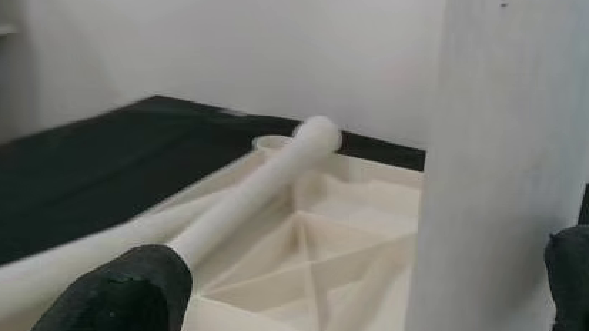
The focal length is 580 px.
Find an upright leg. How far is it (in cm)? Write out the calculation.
Pixel: (511, 136)
Opposite edges: (424, 180), (581, 200)
Apparent span = sqrt((581 - 424)^2 + (200 - 180)^2) = 158 px
True span ≈ 2.8 cm
Distance = focal length * true span / apparent span = 580 * 2.8 / 158 = 10.3 cm
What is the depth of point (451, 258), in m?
0.106
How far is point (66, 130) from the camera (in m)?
0.779
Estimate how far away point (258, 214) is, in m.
0.551
